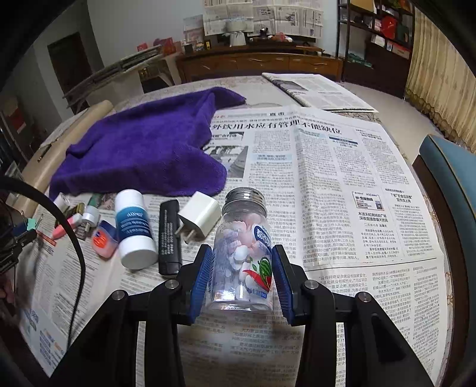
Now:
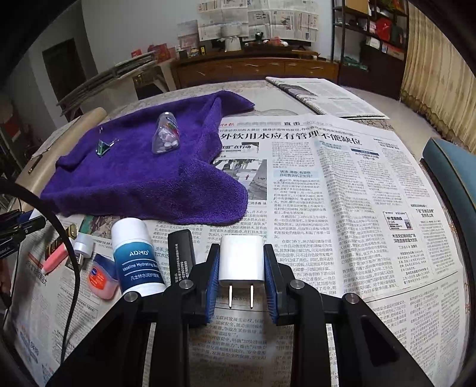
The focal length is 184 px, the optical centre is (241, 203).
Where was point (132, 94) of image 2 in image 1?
[138, 87]
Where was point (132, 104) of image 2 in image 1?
[137, 98]
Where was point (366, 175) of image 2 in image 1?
[340, 159]
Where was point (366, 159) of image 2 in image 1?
[342, 146]
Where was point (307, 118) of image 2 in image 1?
[291, 108]
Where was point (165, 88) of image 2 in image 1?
[171, 81]
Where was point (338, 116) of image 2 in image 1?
[322, 109]
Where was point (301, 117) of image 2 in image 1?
[286, 108]
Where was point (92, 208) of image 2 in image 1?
[98, 186]
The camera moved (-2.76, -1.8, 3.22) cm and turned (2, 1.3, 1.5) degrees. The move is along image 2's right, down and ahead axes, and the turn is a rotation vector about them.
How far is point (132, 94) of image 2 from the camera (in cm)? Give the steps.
Match in image 1: (138, 87)
Lens distortion: too large to triangulate
Depth ≈ 124.4 cm
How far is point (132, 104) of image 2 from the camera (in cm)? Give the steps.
Match in image 1: (137, 98)
Lens distortion: too large to triangulate
Depth ≈ 45.8 cm
